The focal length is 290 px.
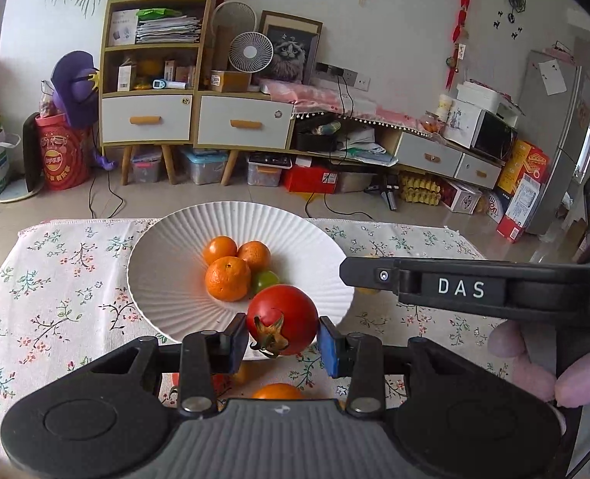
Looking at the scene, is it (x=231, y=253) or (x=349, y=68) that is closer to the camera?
(x=231, y=253)

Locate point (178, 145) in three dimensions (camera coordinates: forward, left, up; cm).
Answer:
(108.6, 48.1, 39.8)

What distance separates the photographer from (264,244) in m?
0.291

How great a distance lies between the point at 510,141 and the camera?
139.8cm

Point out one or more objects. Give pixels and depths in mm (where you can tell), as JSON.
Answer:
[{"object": "white ribbed plate", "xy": [167, 261], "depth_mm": 258}, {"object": "green fruit", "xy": [267, 280]}, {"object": "red tomato", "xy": [286, 315], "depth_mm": 131}, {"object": "reddish fruit", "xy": [217, 380]}, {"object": "tablecloth", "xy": [59, 284], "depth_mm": 225}]

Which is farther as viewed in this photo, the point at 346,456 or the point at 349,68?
the point at 349,68

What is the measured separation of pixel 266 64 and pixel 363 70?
0.563 metres

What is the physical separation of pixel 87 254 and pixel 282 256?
9.08 inches

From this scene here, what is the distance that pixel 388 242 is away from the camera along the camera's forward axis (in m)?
0.427

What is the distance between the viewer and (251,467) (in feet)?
0.125

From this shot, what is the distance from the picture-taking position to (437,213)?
59.11 inches

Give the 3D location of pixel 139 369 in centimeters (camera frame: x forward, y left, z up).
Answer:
(6.8, 4.5, -3.7)

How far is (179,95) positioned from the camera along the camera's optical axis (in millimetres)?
895

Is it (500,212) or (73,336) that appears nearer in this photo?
(73,336)

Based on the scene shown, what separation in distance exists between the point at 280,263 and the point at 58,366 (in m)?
0.245

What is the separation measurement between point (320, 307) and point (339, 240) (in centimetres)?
16.8

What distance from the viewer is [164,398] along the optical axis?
0.568ft

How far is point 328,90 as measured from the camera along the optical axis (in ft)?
3.787
